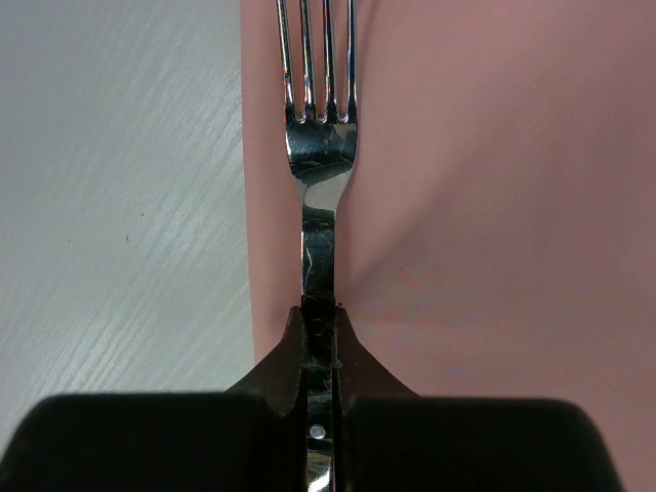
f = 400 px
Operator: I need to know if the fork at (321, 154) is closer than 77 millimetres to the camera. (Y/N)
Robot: N
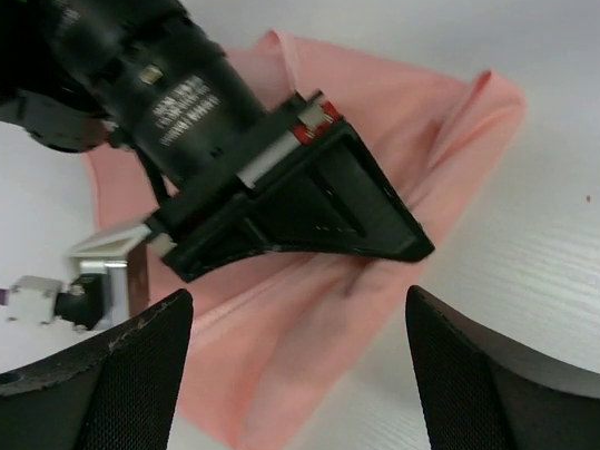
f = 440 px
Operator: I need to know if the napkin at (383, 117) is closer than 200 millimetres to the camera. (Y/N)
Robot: N
